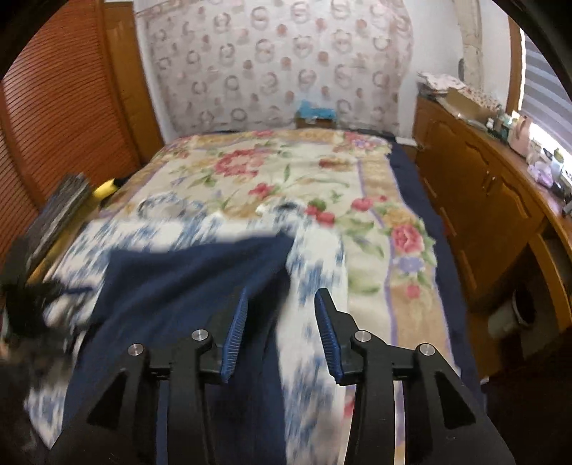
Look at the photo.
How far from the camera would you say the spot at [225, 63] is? It's about 1390 mm away.
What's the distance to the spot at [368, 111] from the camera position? Estimated at 1507 mm.
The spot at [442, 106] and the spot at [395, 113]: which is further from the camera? Farther: the spot at [395, 113]
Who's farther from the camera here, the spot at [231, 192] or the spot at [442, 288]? That's the spot at [231, 192].
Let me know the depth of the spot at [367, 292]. It's 489 mm away.
